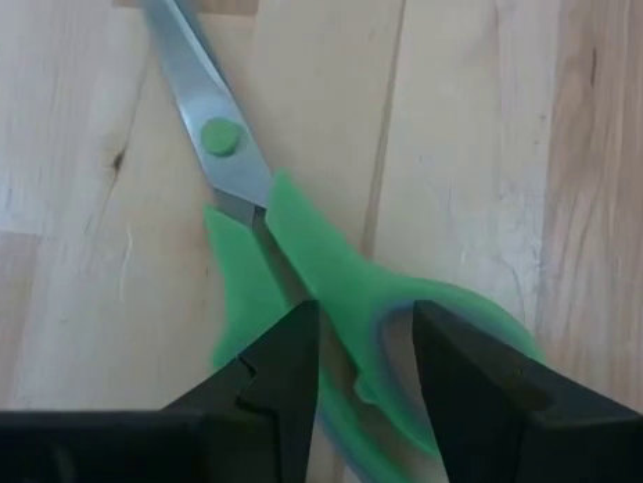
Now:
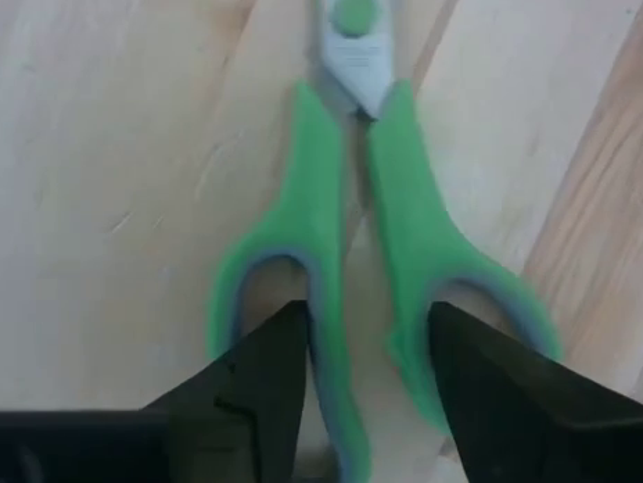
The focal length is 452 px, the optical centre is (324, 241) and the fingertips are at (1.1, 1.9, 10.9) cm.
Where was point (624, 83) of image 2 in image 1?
[565, 180]
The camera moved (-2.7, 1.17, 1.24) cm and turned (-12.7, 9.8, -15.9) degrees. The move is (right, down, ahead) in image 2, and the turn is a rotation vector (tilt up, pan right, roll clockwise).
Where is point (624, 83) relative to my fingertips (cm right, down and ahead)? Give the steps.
Same point in image 1: (565, 180)
Lens distortion: small
With the camera's turn undone = (565, 180) rotated by (12.7, -9.8, 15.9) degrees = (501, 140)
Parallax in x = 501 - 624 = -123 px
Pixels from centre = 501 - 324 = 177 px
Depth = (focal length * move right - pixels from centre * move ahead) / parallax = (452 * (-2.7) - 177 * 1.24) / (-123) = (-1220.4 - 219.48) / (-123) = -1439.88 / (-123) = 11.7 cm
Right of the camera = (x - centre x) * depth / focal length = (624 - 324) * 11.7 / 452 = 7.8 cm
Down from the camera = (y - centre y) * depth / focal length = (83 - 241) * 11.7 / 452 = -4.1 cm
From the fingertips = (right, down, depth) - fingertips = (7.8, -4.1, 11.7) - (1.1, 1.9, 10.9) = (6.7, -6.0, 0.8) cm
Between the fingers? no
